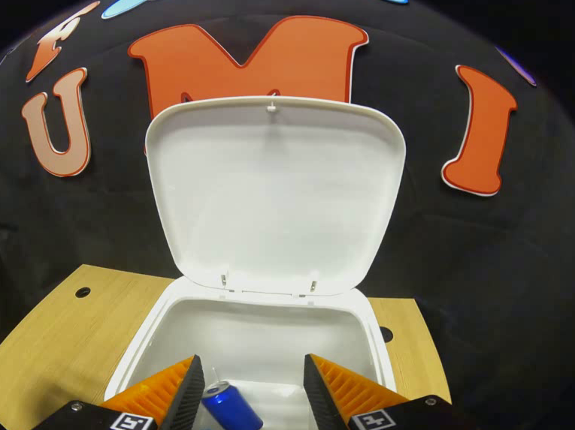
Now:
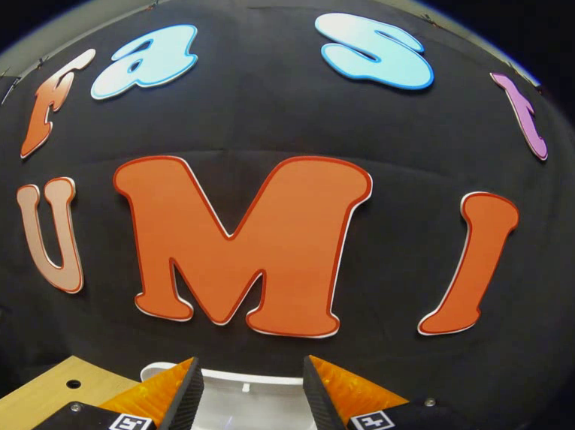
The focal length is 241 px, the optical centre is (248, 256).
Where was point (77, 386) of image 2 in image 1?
[86, 294]
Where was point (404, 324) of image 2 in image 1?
[427, 166]
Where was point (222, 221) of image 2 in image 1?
[234, 56]
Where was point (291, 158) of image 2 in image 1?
[291, 17]
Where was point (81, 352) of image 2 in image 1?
[91, 254]
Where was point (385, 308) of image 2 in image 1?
hidden
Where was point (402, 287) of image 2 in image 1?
[416, 125]
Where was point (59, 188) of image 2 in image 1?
[70, 79]
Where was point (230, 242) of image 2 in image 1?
[242, 69]
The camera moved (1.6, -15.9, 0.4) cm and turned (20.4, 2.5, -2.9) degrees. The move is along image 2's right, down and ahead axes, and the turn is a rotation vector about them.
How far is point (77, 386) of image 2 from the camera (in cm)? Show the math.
In image 1: (86, 294)
Lens distortion: too large to triangulate
Depth ≈ 48.4 cm
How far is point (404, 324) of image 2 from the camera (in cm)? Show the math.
In image 1: (427, 166)
Lens distortion: too large to triangulate
Depth ≈ 31.9 cm
